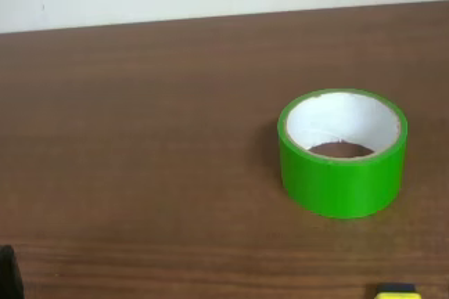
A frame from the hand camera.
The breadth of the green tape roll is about 3 inches.
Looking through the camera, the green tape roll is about 12 inches away.
